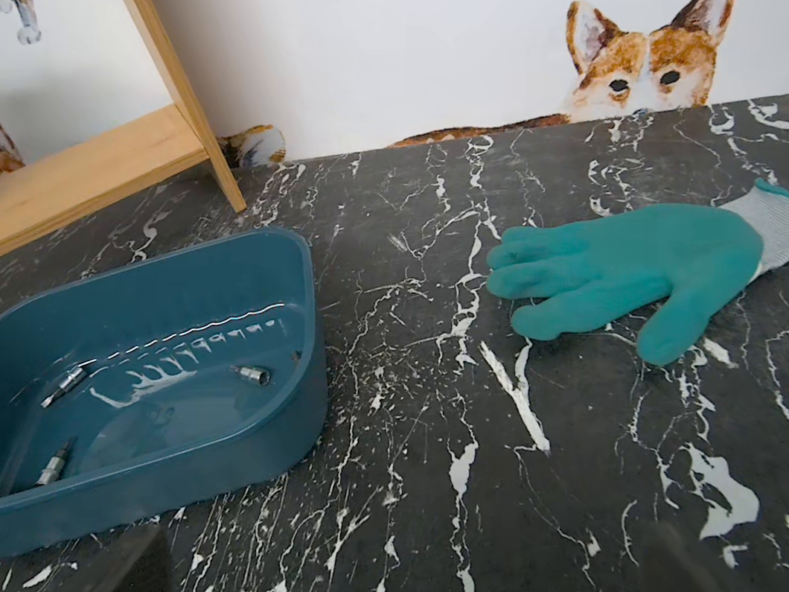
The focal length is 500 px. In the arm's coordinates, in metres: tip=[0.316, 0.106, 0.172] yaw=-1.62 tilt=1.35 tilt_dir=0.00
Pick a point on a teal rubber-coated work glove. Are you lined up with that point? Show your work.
Teal rubber-coated work glove: pixel (679, 252)
Going straight down, the gripper lands: below the image
Offset right in the image ≈ 0.150 m
Offset up in the image ≈ 0.218 m
Image right, in the arm's axes = (cos(yaw), sin(yaw)) = (cos(-1.62), sin(-1.62)) = (-0.049, -0.999)
Image up, in the arm's axes = (-sin(yaw), cos(yaw)) = (0.999, -0.049)
Move = offset right × image right + offset up × image up = 0.150 × (-0.049, -0.999) + 0.218 × (0.999, -0.049) = (0.210, -0.161) m
Target = tip + move = (0.316, 0.106) + (0.210, -0.161) = (0.526, -0.055) m
Length of the move = √(0.210² + (-0.161)²) = 0.265 m
Lined up (within 0.02 m)? 0.265 ≥ 0.02, so no
